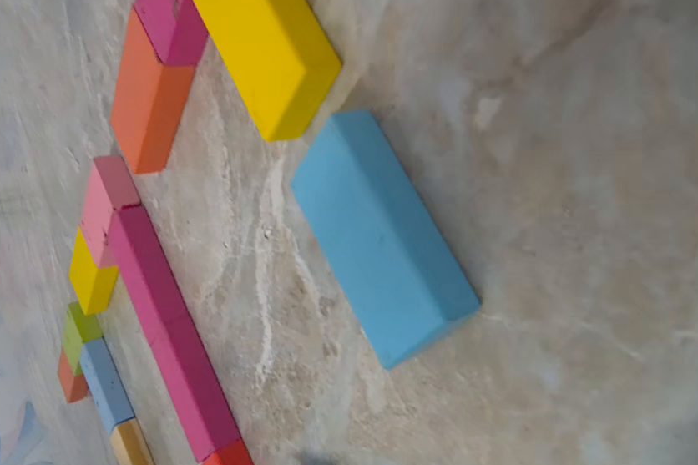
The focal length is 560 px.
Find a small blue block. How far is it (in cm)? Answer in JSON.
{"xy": [99, 368], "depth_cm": 38.9}
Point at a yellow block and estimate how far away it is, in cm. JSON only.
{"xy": [283, 62], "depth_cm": 15.1}
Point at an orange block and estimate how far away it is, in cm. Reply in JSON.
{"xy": [154, 86], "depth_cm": 21.4}
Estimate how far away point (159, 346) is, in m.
0.272
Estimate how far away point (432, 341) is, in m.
0.140
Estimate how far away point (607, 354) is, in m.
0.116
